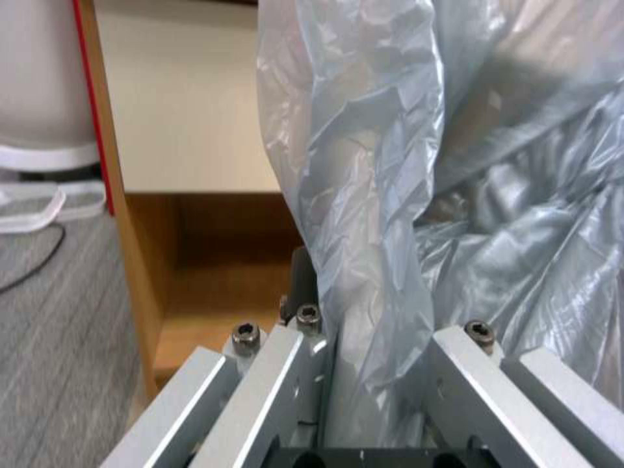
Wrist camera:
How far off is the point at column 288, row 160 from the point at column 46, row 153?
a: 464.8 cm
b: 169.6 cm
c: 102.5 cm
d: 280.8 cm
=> c
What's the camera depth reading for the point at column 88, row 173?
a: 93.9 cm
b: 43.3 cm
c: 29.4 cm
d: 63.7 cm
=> a
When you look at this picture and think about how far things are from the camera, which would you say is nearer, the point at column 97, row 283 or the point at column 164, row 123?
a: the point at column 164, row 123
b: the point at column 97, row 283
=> a
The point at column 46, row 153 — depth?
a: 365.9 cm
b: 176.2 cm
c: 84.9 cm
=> c
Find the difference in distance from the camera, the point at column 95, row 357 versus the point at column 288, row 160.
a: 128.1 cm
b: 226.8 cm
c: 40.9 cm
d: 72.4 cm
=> c
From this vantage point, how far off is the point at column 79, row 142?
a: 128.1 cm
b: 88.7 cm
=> b
